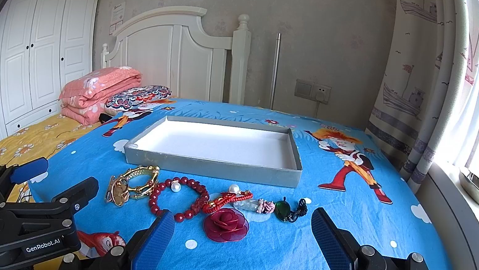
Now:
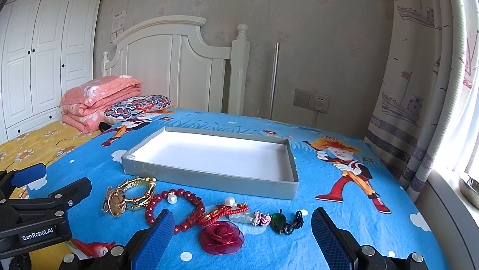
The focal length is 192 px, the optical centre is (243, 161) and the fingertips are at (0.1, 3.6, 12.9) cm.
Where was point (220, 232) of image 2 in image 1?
[225, 219]
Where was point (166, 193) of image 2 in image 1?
[169, 181]
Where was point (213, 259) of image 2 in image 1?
[218, 246]
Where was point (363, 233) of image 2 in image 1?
[365, 222]
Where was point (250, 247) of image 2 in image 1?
[255, 234]
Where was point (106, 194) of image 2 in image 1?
[109, 184]
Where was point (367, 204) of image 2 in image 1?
[368, 193]
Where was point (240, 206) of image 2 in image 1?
[244, 193]
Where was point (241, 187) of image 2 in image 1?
[245, 175]
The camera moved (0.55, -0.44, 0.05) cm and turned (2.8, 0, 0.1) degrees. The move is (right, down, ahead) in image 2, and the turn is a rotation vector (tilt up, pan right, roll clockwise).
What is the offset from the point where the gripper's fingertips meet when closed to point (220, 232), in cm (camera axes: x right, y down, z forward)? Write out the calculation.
Same point in image 1: (225, 219)
Lens distortion: small
Without the rotation = (225, 219) rotated by (-2.8, 0, -0.1) degrees = (225, 229)
Disparity in x = 225 - 220 = 5 px, too small to triangulate
Depth: about 19.0 cm
Right of the camera: about -2.4 cm
Down from the camera: about 7.4 cm
From the fingertips = (right, down, depth) - fingertips = (-2.4, 7.4, 19.0) - (0.1, 3.6, 12.9) = (-2.5, 3.8, 6.1) cm
If I closed now, would that point be between the fingertips? no
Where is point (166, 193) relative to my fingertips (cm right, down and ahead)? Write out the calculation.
Same point in image 1: (169, 181)
Lens distortion: small
Without the rotation = (169, 181) rotated by (-2.8, 0, -0.1) degrees = (169, 191)
Disparity in x = 169 - 166 = 3 px, too small to triangulate
Depth: about 25.5 cm
Right of the camera: about -11.1 cm
Down from the camera: about 4.6 cm
From the fingertips = (right, down, depth) - fingertips = (-11.1, 4.6, 25.5) - (0.1, 3.6, 12.9) = (-11.2, 1.0, 12.6) cm
If I closed now, would that point be between the fingertips? no
